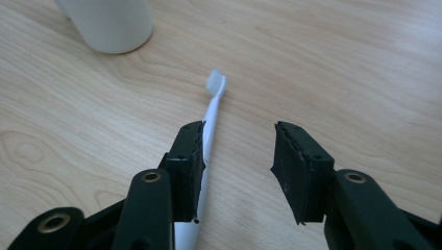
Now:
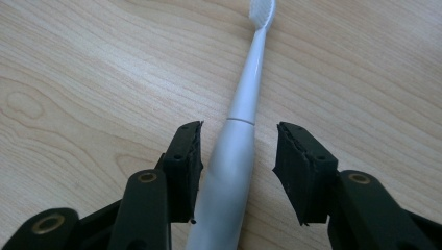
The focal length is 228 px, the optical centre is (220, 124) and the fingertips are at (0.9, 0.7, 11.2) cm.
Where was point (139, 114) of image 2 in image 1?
[120, 158]
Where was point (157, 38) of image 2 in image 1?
[141, 104]
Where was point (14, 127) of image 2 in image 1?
[15, 170]
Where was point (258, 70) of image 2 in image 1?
[213, 124]
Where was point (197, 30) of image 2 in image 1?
[171, 99]
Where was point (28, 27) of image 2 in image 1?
[47, 97]
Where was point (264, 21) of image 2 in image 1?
[217, 91]
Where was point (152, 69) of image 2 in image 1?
[135, 125]
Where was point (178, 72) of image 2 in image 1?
[155, 128]
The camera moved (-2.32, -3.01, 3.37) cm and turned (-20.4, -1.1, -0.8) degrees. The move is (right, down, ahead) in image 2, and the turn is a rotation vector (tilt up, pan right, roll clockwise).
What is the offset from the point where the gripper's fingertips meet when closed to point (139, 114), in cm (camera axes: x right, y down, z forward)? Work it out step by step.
Same point in image 1: (120, 158)
Lens distortion: small
Corrected for the turn = (120, 158) rotated by (20.4, 1.1, 0.8) degrees = (124, 75)
Disparity in y = 75 − 114 = -39 px
Pixels from centre = 75 − 124 = -49 px
Depth = (focal length × move down − pixels from centre × move ahead) ÷ disparity = (228 × (-3.01) − (-49) × 3.37) ÷ (-39) = (-686.28 − (-165.13)) ÷ (-39) = -521.15 ÷ (-39) = 13.4 cm
Right of the camera = (x − centre x) × depth ÷ focal length = (139 − 220) × 13.4 ÷ 228 = -4.8 cm
Down from the camera = (y − centre y) × depth ÷ focal length = (114 − 124) × 13.4 ÷ 228 = -0.6 cm
From the fingertips = (right, down, depth) − fingertips = (-4.8, -0.6, 13.4) − (0.9, 0.7, 11.2) = (-5.7, -1.3, 2.2) cm
Is that point where the fingertips would close? no
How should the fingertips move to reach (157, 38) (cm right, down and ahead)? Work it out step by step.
Same point in image 1: (141, 104)
Lens distortion: small
Corrected for the turn = (141, 104) rotated by (20.4, 1.1, 0.8) degrees = (139, 15)
Disparity in y = 15 − 38 = -23 px
Pixels from centre = 15 − 124 = -109 px
Depth = (focal length × move down − pixels from centre × move ahead) ÷ disparity = (228 × (-3.01) − (-109) × 3.37) ÷ (-23) = (-686.28 − (-367.33)) ÷ (-23) = -318.95 ÷ (-23) = 13.9 cm
Right of the camera = (x − centre x) × depth ÷ focal length = (157 − 220) × 13.9 ÷ 228 = -3.8 cm
Down from the camera = (y − centre y) × depth ÷ focal length = (38 − 124) × 13.9 ÷ 228 = -5.2 cm
From the fingertips = (right, down, depth) − fingertips = (-3.8, -5.2, 13.9) − (0.9, 0.7, 11.2) = (-4.7, -5.9, 2.7) cm
Is that point where the fingertips would close? no
